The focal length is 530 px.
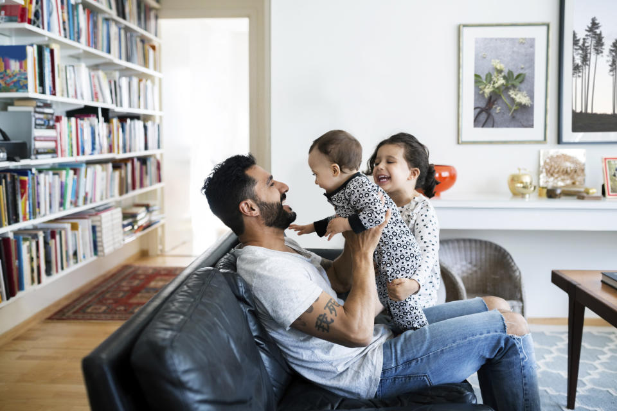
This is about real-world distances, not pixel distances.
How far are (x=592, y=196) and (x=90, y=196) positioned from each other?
11.0 ft

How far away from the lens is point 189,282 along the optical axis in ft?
4.37

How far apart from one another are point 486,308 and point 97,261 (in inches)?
142

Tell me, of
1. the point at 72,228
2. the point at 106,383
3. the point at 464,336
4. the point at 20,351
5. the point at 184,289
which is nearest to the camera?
the point at 106,383

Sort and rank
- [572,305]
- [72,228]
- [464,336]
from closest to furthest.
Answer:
[464,336] < [572,305] < [72,228]

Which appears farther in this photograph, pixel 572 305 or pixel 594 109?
pixel 594 109

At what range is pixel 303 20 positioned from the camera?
3219 millimetres

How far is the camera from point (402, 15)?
10.6 feet

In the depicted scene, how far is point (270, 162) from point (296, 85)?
51 cm

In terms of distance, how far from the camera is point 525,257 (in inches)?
133

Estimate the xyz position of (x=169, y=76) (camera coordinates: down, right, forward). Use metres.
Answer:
(-1.38, -1.47, 5.59)

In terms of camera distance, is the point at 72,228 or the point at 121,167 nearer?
the point at 72,228

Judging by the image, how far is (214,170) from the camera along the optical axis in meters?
1.61

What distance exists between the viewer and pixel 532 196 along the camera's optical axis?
3.23 m

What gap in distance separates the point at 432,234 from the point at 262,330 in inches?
31.4

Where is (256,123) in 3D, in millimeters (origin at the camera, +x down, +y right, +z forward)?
(-806, -509, 5172)

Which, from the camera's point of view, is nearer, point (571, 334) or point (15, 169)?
point (571, 334)

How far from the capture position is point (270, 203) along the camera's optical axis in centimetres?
158

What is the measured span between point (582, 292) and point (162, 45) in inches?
184

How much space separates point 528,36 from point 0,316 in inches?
142

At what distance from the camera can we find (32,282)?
125 inches

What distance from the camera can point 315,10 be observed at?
321cm

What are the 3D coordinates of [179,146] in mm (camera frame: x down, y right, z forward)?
(-663, -1437, 5867)
